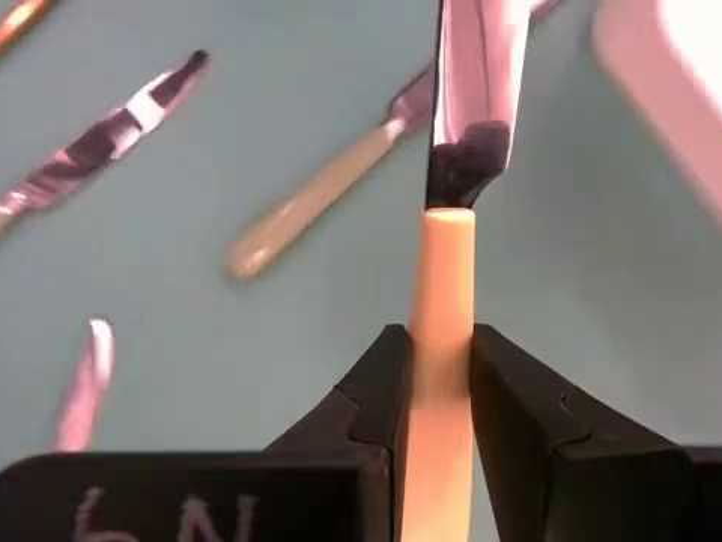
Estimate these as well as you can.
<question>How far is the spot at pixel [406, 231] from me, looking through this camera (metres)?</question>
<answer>roughly 0.229m</answer>
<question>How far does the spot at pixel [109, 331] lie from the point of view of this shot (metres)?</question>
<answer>roughly 0.250m</answer>
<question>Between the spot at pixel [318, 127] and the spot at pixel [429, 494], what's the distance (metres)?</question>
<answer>roughly 0.178m</answer>
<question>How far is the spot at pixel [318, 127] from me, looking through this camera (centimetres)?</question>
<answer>roughly 23.5cm</answer>
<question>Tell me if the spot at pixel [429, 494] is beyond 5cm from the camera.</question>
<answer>yes</answer>
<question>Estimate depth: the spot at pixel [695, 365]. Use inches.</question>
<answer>roughly 8.3in</answer>
